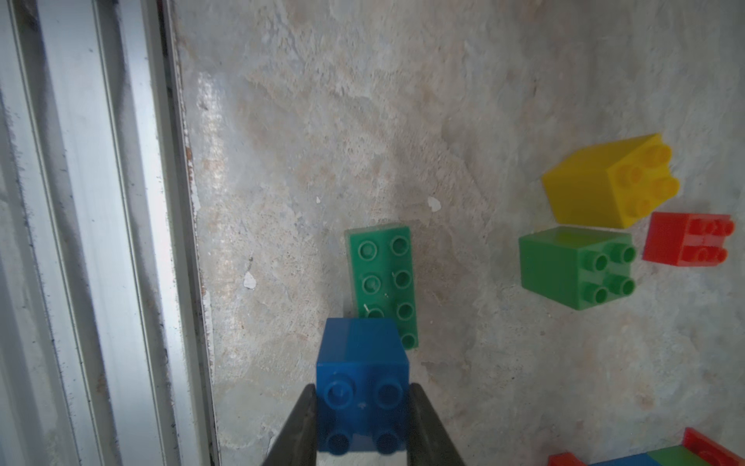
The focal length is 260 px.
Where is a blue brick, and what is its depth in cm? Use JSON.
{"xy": [363, 361], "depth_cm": 8.8}
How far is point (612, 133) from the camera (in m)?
0.163
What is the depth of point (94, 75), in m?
0.114
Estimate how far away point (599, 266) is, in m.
0.131
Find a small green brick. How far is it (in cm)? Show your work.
Location: (381, 270)
Endpoints: (352, 291), (413, 285)
Span in pixels = sqrt((413 - 352)^2 + (291 - 285)^2) = 61 px
Physical span ≈ 3.1 cm
Depth = focal length * physical span / span in pixels = 260 * 3.1 / 61 = 13.2 cm
